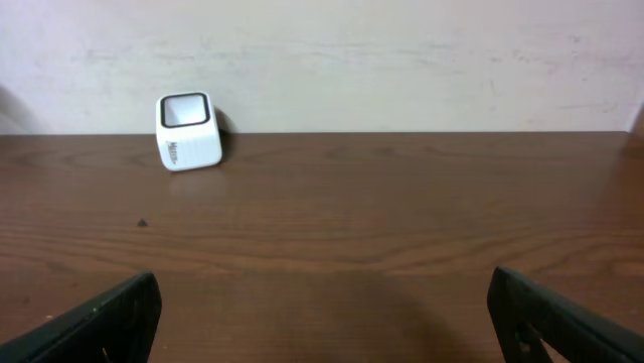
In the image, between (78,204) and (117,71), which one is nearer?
(78,204)

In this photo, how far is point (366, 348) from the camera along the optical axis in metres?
0.250

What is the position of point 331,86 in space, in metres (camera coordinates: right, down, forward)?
(0.022, -0.162, 0.563)

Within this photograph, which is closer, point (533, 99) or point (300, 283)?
point (300, 283)

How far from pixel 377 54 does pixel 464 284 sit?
38.2cm

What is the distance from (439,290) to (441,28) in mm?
408

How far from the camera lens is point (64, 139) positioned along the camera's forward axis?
0.605 metres

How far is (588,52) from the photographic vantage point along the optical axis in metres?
0.521

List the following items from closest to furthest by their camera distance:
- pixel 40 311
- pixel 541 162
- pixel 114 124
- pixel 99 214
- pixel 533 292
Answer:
pixel 533 292
pixel 40 311
pixel 99 214
pixel 541 162
pixel 114 124

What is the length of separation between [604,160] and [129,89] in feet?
2.613

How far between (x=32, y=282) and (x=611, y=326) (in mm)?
422

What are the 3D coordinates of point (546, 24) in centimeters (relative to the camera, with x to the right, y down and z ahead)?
(35.3, -24.0, 50.1)

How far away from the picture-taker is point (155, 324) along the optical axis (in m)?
0.092

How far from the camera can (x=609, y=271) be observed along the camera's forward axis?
12.26 inches

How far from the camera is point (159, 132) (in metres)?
0.467

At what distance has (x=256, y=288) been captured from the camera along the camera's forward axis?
300 millimetres

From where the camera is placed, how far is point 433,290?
295 mm

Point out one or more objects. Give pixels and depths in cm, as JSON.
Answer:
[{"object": "scanner", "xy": [188, 131], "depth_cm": 47.0}, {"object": "pale wall", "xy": [332, 61], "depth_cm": 54.2}]
